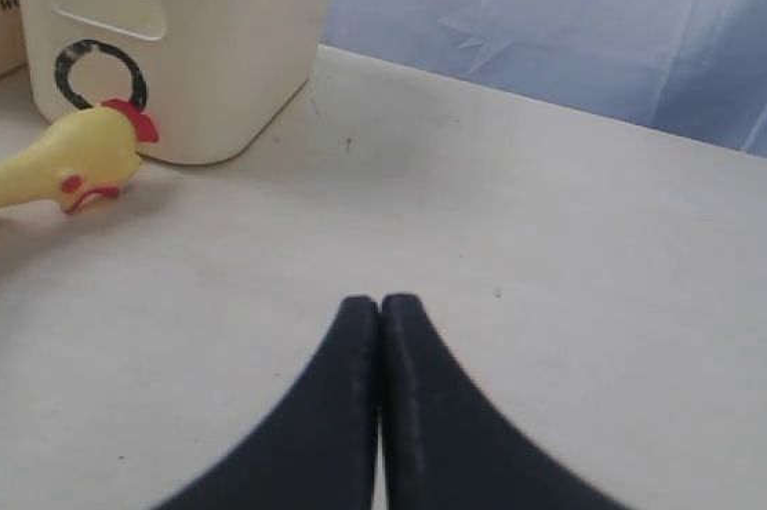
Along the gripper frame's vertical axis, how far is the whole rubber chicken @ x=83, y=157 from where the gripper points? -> down 2.3 inches
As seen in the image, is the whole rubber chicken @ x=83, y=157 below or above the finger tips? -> above
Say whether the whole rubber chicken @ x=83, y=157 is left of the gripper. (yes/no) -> yes
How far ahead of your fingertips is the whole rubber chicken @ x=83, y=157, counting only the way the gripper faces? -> 10.2 inches
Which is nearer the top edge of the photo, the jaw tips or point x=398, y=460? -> the jaw tips
